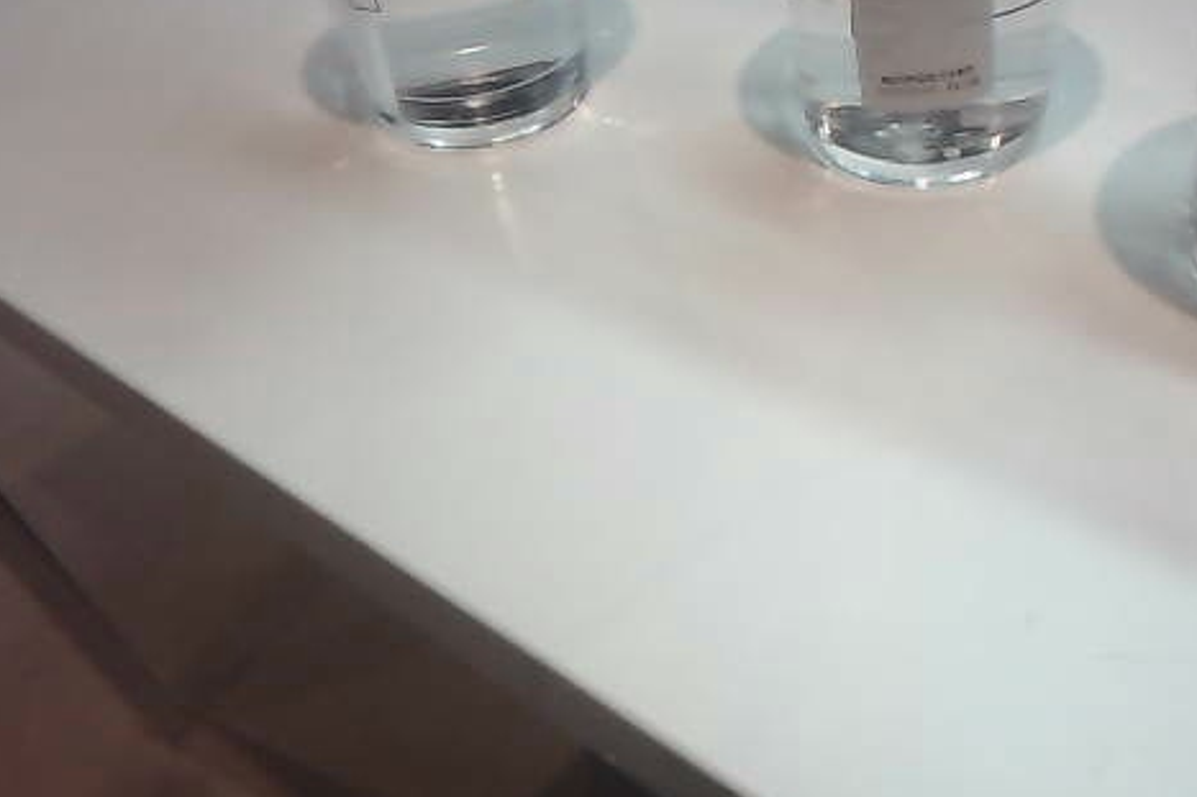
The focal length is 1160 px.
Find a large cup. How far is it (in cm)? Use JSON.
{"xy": [460, 14], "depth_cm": 31.2}
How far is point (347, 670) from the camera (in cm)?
116.7
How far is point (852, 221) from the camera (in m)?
0.293
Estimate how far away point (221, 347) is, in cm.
27.8
